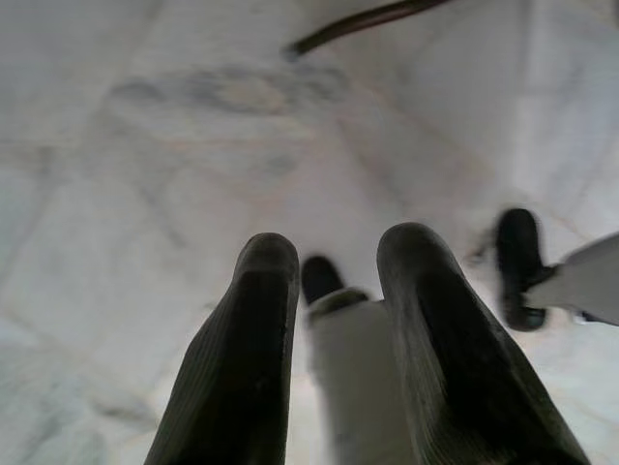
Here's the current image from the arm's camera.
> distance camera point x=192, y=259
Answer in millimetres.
638 mm.
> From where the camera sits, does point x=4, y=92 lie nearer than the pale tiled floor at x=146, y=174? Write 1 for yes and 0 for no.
0
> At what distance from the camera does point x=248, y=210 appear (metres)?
0.63 m.
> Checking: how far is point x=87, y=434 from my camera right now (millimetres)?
656 mm.
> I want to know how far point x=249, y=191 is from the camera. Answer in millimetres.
631 mm.
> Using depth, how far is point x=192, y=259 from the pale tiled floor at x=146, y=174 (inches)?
6 in.
